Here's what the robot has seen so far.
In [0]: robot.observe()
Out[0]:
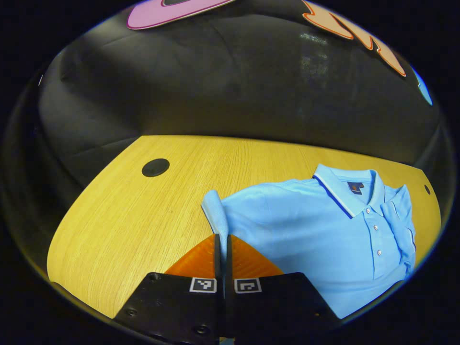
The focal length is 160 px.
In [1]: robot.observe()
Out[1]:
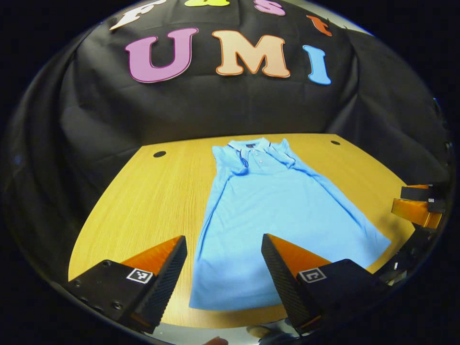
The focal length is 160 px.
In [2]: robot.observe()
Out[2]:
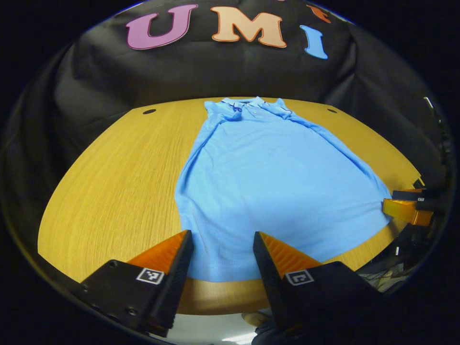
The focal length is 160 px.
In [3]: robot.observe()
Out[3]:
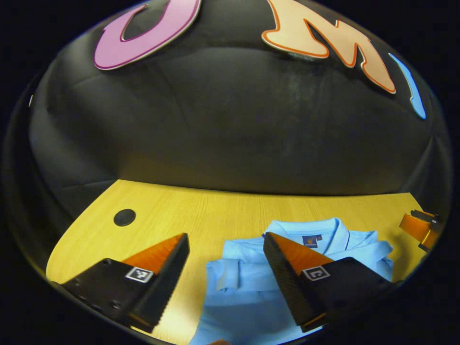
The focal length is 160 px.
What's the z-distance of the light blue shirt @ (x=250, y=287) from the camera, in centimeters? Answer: 13.9 cm
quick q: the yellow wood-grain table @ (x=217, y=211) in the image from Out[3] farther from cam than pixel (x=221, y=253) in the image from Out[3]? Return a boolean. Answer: True
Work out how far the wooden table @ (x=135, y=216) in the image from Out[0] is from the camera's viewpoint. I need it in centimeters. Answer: 16.6 cm
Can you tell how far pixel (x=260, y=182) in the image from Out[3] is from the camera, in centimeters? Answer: 30.2 cm
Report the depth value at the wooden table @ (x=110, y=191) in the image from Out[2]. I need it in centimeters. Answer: 17.9 cm
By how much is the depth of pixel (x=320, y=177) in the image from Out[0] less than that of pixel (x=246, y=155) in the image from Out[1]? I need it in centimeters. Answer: 27.9 cm
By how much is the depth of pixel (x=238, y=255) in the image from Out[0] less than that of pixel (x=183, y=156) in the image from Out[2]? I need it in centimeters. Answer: 15.0 cm
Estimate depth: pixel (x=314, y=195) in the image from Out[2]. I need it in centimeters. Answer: 18.3 cm
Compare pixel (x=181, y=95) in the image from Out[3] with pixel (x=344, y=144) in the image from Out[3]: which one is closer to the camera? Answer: Pixel (x=181, y=95) in the image from Out[3]
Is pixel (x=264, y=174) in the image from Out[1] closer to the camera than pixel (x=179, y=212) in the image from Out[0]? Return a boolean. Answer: False
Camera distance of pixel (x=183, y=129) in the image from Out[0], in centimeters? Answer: 31.5 cm
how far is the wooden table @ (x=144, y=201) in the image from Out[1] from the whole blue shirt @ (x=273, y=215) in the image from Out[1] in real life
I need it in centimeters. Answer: 29.5 cm
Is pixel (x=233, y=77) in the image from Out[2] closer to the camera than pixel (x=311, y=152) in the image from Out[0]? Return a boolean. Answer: False
